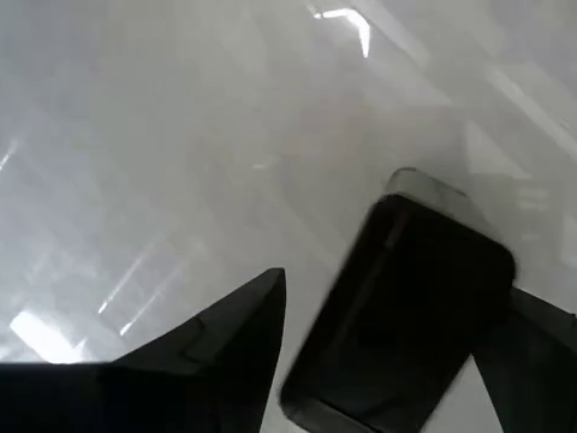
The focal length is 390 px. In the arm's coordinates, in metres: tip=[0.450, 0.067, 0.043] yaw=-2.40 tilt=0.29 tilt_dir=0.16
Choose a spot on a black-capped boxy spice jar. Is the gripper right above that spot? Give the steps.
Black-capped boxy spice jar: at (399, 314)
Spot straight below the gripper: (377, 287)
Gap right in the picture ≈ 0.008 m
Gap up in the picture ≈ 0.002 m
Picture right, in the arm's axes = (cos(yaw), sin(yaw)) = (cos(-2.40), sin(-2.40)) = (-0.737, -0.675)
Picture up, in the arm's axes = (-sin(yaw), cos(yaw)) = (0.675, -0.737)
Move = gap right · picture right + gap up · picture up = 0.008 · (-0.737, -0.675) + 0.002 · (0.675, -0.737) = (-0.005, -0.007) m
Goal = tip + move = (0.450, 0.067) + (-0.005, -0.007) = (0.445, 0.060) m
Length of the move = √((-0.005)² + (-0.007)²) = 0.009 m
Lined up (within 0.02 m)? 0.009 < 0.02, so yes
